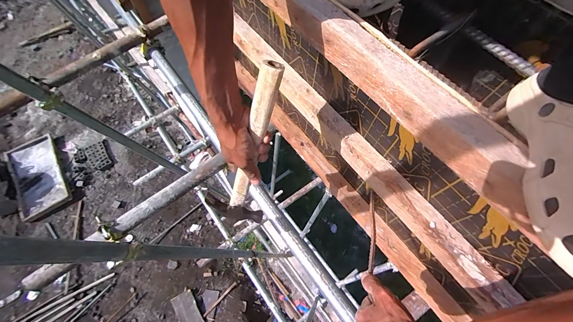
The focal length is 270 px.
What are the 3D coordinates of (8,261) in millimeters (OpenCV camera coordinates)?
(-453, 164, 432)

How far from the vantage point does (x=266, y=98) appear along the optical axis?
0.38 metres

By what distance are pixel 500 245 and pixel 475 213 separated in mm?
59

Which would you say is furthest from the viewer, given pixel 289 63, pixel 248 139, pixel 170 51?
pixel 170 51

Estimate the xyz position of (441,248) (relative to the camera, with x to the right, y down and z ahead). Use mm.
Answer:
(263, 150, 451)

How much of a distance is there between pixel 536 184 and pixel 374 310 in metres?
0.25

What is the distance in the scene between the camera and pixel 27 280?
2.122ft

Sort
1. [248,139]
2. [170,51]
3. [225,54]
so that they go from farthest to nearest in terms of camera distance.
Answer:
[170,51] > [248,139] > [225,54]

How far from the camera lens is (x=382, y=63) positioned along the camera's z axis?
352mm

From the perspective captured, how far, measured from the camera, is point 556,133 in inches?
10.32

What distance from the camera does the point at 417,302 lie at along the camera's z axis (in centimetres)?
63.3

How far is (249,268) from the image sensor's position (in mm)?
1878

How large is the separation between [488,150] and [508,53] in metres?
0.23

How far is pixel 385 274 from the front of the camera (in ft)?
6.30

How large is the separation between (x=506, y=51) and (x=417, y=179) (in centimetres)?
23.9

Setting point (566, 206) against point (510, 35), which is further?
point (510, 35)

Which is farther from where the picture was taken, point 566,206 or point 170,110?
point 170,110

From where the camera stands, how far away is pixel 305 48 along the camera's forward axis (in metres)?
0.53

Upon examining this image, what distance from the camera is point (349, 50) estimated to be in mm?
367

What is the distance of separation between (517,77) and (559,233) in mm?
384

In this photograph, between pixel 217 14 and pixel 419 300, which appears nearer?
pixel 217 14

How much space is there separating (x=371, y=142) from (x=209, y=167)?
0.47 meters

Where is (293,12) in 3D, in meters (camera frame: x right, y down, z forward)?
(0.012, -0.237, 0.424)
